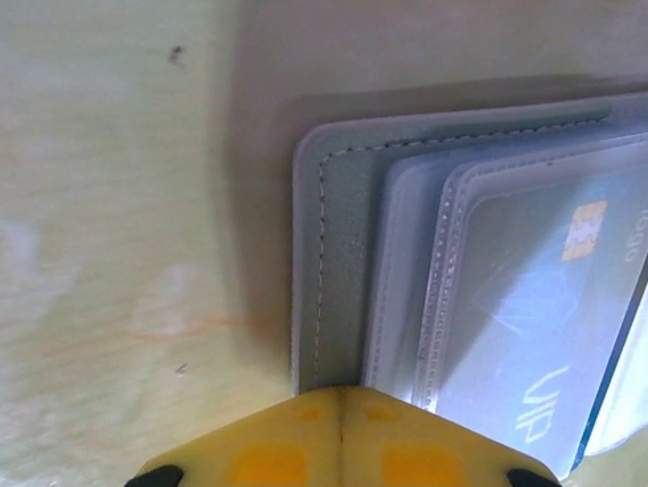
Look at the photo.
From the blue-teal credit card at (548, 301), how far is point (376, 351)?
4 cm
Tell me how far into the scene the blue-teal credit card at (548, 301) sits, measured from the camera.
10 cm
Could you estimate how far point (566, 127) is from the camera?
9 cm
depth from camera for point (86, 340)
7 cm
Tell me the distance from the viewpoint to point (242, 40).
6 cm
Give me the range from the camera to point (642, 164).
9 cm
